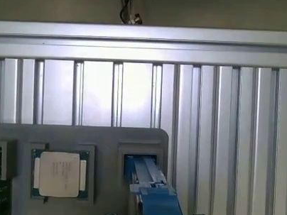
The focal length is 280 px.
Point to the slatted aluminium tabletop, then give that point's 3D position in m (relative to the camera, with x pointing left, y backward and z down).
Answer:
(261, 152), at (-0.119, -0.286, 0.046)

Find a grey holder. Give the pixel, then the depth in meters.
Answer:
(13, 142), 0.253 meters

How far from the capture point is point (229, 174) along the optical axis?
28.4 centimetres

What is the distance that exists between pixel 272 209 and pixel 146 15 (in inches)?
38.42

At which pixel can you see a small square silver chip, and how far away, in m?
(59, 174), 0.252 m

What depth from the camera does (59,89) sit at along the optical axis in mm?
277

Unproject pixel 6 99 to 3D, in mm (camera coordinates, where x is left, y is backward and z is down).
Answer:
(137, -274, -8)

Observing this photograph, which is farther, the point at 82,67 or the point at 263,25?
the point at 263,25

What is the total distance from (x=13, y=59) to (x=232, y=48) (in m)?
0.221

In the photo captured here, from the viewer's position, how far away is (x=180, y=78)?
0.284m

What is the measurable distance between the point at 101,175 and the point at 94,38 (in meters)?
0.136

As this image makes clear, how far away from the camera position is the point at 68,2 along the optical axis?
112.1cm

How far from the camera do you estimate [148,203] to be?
0.433 feet

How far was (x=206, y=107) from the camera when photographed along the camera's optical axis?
0.284 metres

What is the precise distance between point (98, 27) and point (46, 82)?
0.247 feet

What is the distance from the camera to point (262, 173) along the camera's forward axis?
0.285 metres

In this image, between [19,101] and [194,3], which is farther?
[194,3]

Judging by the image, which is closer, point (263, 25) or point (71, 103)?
point (71, 103)

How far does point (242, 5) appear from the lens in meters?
1.152

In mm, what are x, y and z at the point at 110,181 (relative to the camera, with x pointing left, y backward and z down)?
(32, -267, 71)
